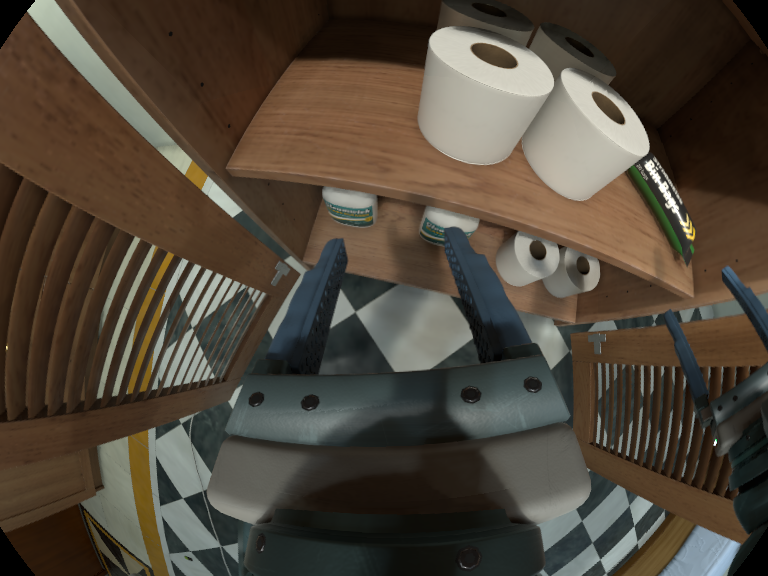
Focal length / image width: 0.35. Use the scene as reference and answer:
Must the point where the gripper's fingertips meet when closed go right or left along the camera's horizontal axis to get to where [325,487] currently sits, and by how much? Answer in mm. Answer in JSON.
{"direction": "left", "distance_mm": 18}

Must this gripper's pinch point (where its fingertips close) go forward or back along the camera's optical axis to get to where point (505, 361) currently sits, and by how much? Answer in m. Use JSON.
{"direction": "back", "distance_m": 0.105}

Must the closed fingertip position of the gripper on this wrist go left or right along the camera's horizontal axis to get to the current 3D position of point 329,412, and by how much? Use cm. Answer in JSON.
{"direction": "left", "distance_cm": 1.9}

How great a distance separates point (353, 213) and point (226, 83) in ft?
1.13

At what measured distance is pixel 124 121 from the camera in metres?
0.10

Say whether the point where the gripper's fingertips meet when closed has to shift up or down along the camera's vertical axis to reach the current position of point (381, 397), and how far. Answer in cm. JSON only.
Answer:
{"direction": "down", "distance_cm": 5.2}

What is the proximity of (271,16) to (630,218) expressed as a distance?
50.2 cm

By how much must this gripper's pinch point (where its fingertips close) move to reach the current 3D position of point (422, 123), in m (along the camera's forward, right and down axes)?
(0.068, 0.031, -0.136)

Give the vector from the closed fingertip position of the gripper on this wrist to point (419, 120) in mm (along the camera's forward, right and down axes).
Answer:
(74, 29, -144)

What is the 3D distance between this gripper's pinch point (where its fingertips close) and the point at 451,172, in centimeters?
12.4

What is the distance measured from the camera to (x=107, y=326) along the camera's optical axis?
16.2 cm

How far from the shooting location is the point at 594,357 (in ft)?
1.54

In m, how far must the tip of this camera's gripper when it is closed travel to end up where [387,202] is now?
0.46

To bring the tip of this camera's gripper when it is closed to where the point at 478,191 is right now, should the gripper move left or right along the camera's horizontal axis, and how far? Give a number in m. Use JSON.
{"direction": "right", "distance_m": 0.082}

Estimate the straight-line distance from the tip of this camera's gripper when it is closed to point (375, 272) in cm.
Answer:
40.4

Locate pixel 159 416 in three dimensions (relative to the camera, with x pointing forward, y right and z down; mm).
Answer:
(284, -344, 197)

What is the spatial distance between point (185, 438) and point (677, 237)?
117.4 centimetres

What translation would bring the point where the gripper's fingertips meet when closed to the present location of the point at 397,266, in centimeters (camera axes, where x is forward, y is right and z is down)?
(40.6, 2.2, -1.8)

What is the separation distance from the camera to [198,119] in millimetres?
174

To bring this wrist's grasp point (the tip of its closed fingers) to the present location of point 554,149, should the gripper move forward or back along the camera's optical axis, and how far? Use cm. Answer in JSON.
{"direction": "forward", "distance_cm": 3.2}
